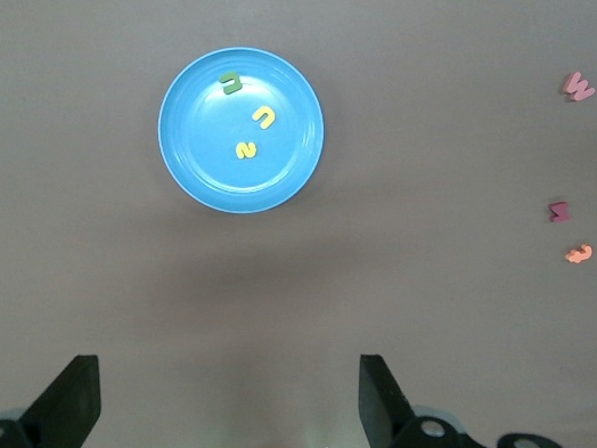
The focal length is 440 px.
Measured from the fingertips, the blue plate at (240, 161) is 40 centimeters away.
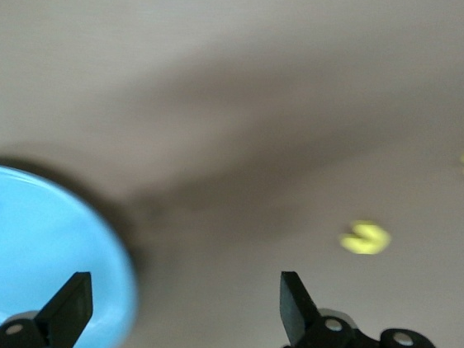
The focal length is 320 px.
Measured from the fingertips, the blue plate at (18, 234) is 15 centimeters away.
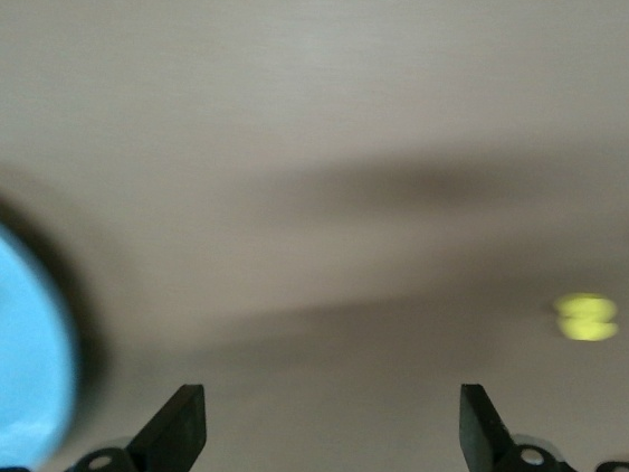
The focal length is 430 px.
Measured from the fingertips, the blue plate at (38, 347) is 19 centimeters away.
